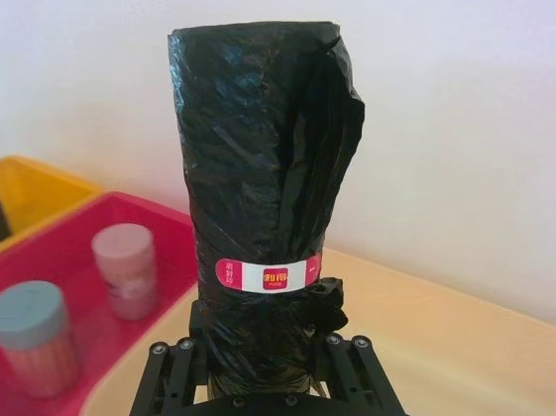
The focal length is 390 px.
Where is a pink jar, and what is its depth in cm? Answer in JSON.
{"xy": [26, 319], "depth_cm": 26.6}
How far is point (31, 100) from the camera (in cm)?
51.5
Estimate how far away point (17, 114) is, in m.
0.546
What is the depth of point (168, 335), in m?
0.284
